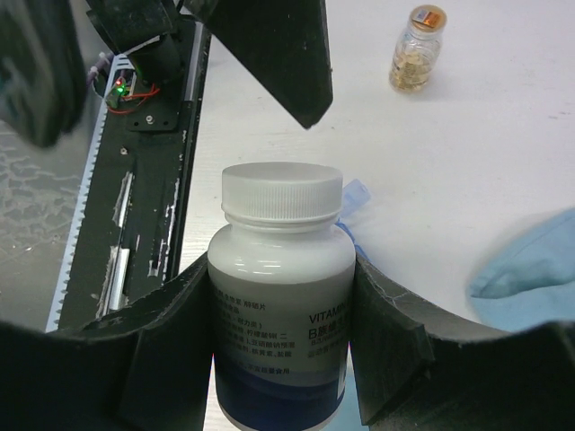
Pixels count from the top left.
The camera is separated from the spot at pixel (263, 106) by 18.2 inches.
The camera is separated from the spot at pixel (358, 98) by 17.9 inches.
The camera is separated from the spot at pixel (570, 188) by 15.5 inches.
